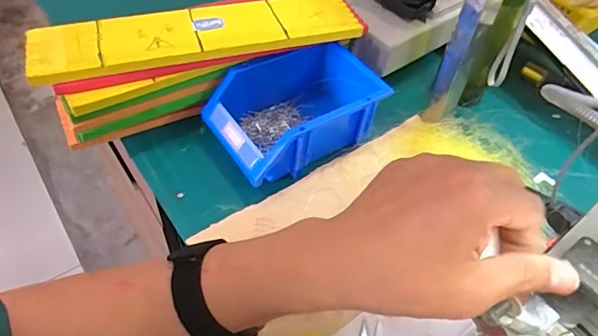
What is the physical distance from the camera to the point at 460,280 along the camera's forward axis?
0.241 metres

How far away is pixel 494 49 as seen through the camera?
0.565m

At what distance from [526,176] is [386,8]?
0.955 ft

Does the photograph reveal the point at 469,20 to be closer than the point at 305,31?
Yes

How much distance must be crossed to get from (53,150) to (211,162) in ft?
4.128

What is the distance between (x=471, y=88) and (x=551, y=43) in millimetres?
132

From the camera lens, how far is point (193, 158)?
53.6 centimetres

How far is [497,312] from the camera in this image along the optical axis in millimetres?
283

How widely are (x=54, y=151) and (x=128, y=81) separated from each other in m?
1.247

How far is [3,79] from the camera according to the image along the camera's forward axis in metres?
1.834

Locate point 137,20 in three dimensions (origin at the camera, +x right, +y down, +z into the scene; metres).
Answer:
(-0.182, -0.166, 0.514)

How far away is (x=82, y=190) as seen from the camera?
1.487 metres

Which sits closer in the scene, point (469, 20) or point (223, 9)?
point (469, 20)

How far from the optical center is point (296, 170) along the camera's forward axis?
506mm

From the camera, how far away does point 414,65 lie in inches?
25.90

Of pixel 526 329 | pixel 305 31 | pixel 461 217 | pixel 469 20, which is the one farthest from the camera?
pixel 305 31

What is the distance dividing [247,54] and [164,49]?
89 mm

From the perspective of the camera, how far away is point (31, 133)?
5.455 ft

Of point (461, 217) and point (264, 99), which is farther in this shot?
point (264, 99)

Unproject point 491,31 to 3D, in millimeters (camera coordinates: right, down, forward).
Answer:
(231, -165, 545)

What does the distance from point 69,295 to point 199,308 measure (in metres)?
0.097

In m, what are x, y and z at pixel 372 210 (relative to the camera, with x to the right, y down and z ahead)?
(0.042, 0.024, 0.259)

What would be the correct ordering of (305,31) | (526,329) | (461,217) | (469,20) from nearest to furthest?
(461,217) < (526,329) < (469,20) < (305,31)
